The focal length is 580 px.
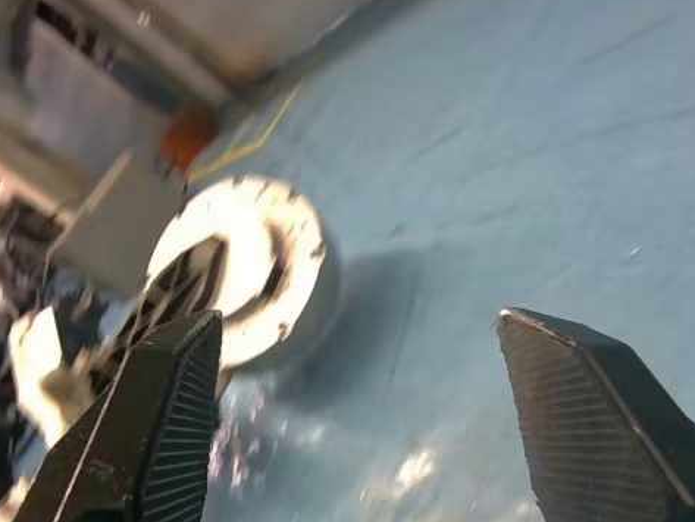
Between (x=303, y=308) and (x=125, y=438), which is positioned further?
(x=303, y=308)

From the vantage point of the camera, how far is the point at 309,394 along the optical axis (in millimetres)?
283

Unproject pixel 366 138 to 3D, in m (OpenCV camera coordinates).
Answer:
(0.013, -0.088, 0.423)

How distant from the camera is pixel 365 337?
0.28 metres

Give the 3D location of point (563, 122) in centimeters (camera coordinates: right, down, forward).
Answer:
(9.4, -6.0, 26.3)

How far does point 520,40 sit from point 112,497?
0.33 meters

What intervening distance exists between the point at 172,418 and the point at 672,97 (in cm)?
22.2

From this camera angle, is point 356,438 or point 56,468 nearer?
point 56,468

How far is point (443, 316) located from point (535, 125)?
10.2cm

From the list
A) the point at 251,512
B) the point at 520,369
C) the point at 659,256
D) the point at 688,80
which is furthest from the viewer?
the point at 251,512

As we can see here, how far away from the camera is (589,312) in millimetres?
195

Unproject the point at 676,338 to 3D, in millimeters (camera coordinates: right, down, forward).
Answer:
(90, 21, 167)

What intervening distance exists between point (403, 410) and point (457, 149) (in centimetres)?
15.1

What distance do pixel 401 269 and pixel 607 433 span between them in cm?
21.5

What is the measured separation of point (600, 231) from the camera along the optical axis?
212 millimetres

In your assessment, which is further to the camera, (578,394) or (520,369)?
(520,369)

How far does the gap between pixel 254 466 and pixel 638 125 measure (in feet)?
0.73

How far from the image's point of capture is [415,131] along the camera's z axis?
369mm

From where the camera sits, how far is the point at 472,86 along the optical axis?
345 millimetres

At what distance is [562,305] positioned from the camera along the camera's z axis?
20.5 centimetres

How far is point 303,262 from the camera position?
24.2cm

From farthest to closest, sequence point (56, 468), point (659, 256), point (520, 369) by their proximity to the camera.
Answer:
point (659, 256) > point (520, 369) > point (56, 468)

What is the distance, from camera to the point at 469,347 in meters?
0.23
